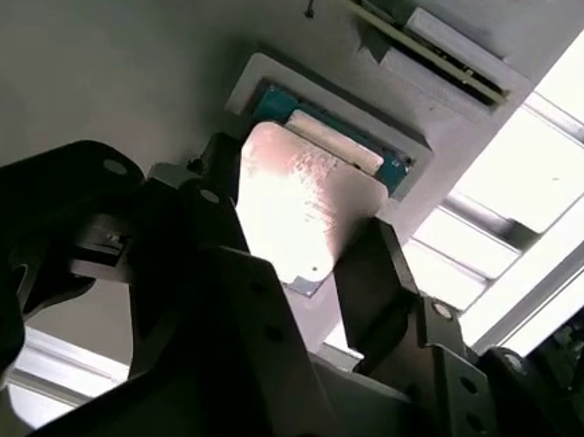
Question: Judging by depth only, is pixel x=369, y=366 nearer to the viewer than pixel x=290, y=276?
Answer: Yes

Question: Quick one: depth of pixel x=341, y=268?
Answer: 15.9cm

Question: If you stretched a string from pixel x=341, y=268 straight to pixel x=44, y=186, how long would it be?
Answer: 9.1cm

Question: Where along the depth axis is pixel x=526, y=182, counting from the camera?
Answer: 17.7cm

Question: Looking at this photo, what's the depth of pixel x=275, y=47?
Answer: 14.6cm

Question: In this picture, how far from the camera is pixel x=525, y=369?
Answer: 11.3cm

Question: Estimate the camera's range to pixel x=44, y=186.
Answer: 9.3cm

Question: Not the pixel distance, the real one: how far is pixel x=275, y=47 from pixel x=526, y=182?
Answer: 9.3cm

